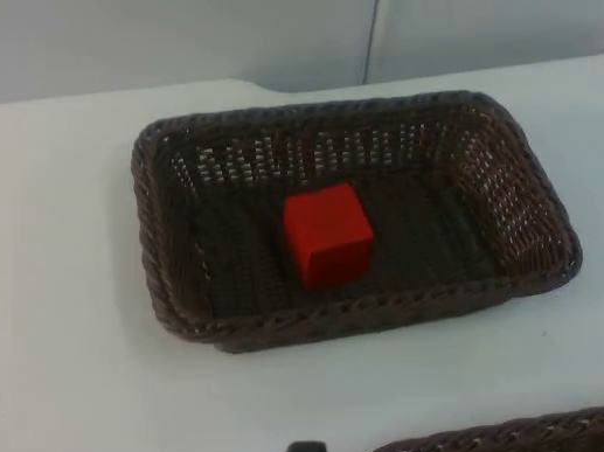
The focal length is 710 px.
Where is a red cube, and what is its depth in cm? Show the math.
Pixel: (327, 228)
Endpoints: (319, 191), (341, 283)
Apparent size = √((341 − 319)² + (283 − 191)²) = 95 px
Real size ≈ 6.8 cm
Distance = focal length × real size / apparent size = 710 × 6.8 / 95 = 50.8 cm
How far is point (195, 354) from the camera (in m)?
0.500
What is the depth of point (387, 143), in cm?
57.6
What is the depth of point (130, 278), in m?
0.529
